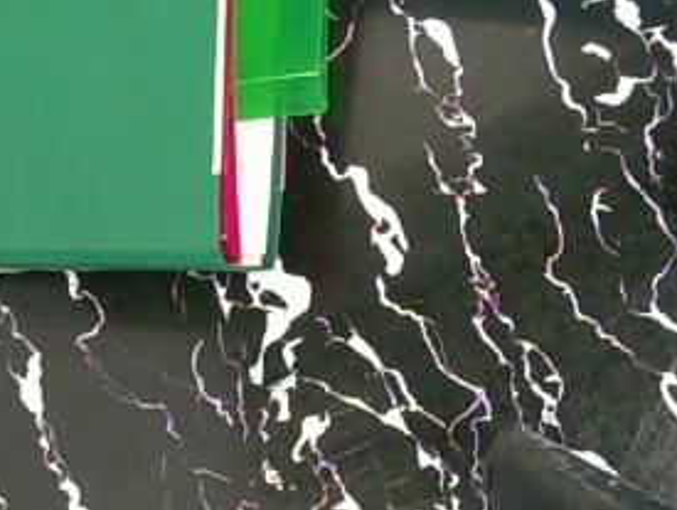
Where along the depth axis is point column 392, row 415, counting from the camera? Round it. Don't use digits.
Thirty-nine centimetres.
From this vantage point, how far off is point column 555, row 405? Round it. Don't use digits.
Thirty-eight centimetres.
what depth is point column 434, row 346 at
Round it. Don't use digits.
Forty centimetres.
When you look at this picture and think about how far things are from the camera, which would you say is nearer, point column 294, row 149 or point column 151, row 109?
Point column 151, row 109.
Checking: how far is point column 80, row 449 from my camera right now? Round it. Don't use digits.
Forty-two centimetres.
Using depth, how far is point column 392, row 415 from point column 80, row 449? Round it. Don't use digits.
Fourteen centimetres.
Tell me the distance from the camera to point column 594, row 328. Round it. Don't use digits.
Thirty-eight centimetres.
